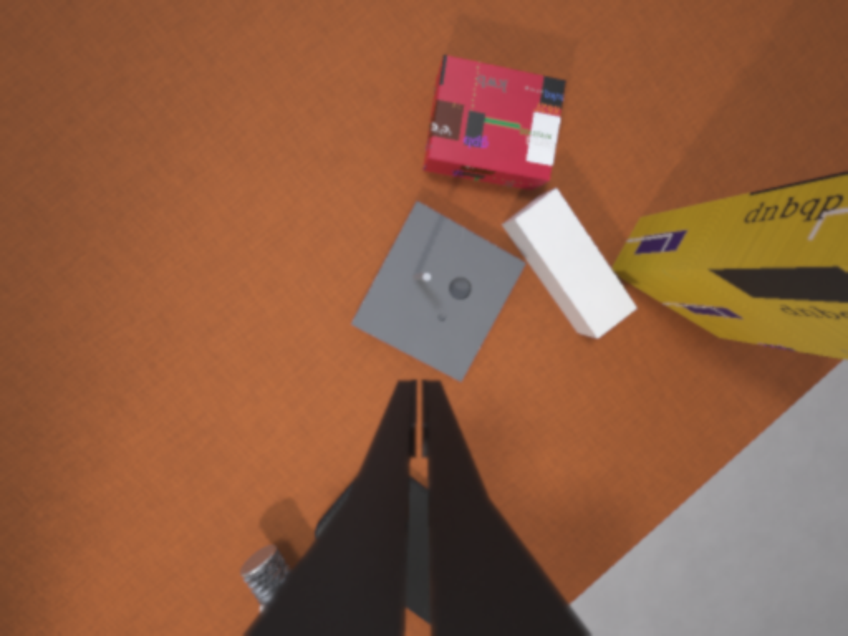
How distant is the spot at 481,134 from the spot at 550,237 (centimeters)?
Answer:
7.6 cm
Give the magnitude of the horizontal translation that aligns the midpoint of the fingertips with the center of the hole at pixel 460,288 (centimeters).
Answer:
5.1 cm
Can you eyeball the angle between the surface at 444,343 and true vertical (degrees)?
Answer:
90°
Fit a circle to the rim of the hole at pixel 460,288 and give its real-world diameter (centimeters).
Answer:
1.5 cm
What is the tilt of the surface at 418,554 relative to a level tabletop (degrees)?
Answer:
0°
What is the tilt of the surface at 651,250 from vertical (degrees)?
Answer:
0°
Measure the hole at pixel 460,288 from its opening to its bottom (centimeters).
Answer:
0.7 cm
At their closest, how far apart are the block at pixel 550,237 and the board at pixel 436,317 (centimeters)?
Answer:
0.5 cm
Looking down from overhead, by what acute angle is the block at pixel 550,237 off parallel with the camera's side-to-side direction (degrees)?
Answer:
53°
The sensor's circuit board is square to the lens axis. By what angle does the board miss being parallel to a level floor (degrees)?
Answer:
8°
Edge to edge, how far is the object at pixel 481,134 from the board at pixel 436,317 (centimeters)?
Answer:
2.2 cm
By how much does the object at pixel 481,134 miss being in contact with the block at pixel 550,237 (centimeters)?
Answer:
0.6 cm
